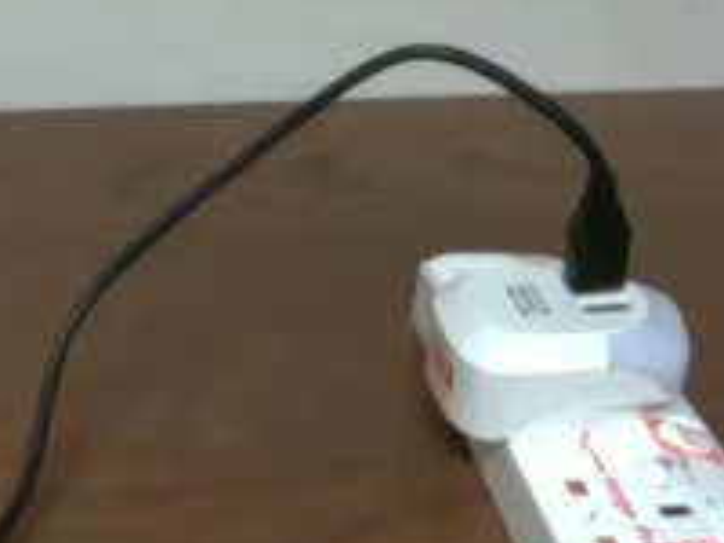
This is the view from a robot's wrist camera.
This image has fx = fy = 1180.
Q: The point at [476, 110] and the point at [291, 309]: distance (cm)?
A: 21.7
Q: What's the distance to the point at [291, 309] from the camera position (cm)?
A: 44.9
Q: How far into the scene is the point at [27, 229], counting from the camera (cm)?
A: 48.6
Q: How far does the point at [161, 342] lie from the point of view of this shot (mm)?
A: 425
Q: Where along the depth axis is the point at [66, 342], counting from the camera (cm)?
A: 40.5
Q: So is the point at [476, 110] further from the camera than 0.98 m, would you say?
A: no
